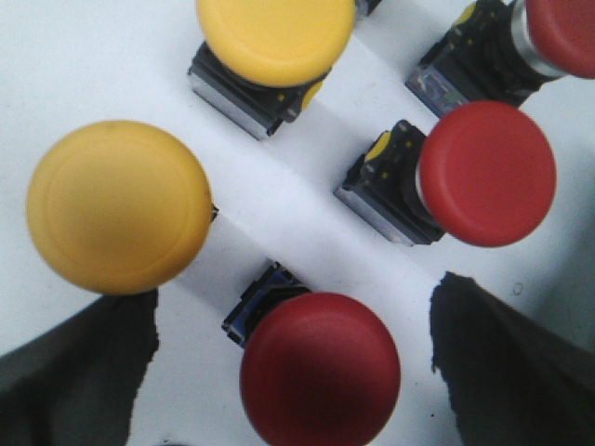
| width (the yellow button located at <121, 203>) | 37 millimetres |
| the yellow button located at <121, 203> distance from lens | 98 millimetres |
